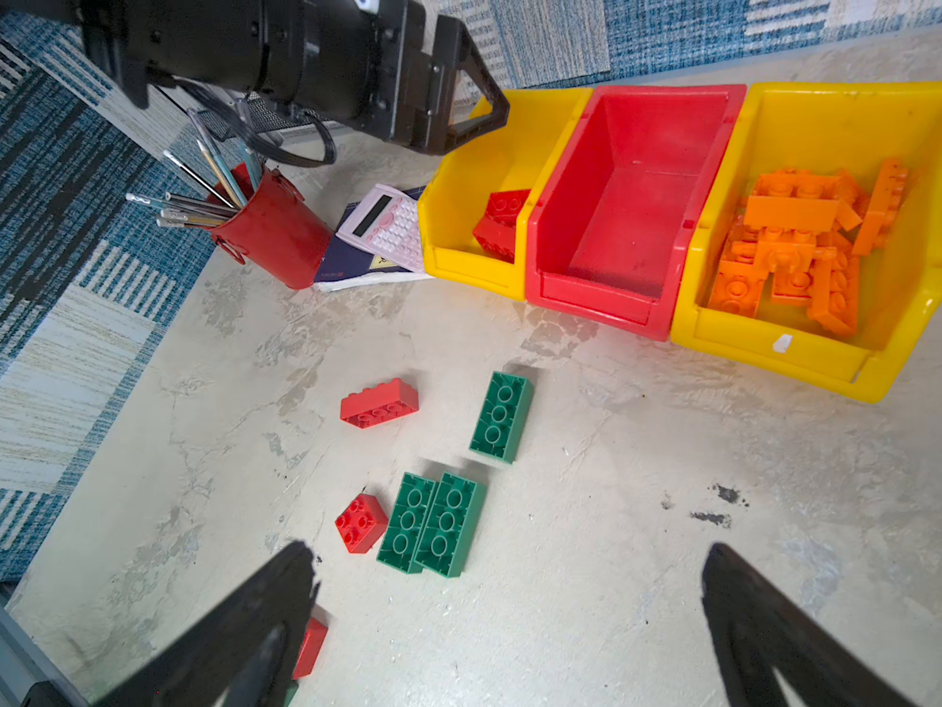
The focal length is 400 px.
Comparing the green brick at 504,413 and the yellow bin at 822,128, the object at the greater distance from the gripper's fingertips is the yellow bin.
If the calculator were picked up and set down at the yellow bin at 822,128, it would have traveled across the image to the right.
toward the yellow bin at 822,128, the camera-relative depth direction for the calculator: closer
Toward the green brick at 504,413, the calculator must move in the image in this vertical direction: down.
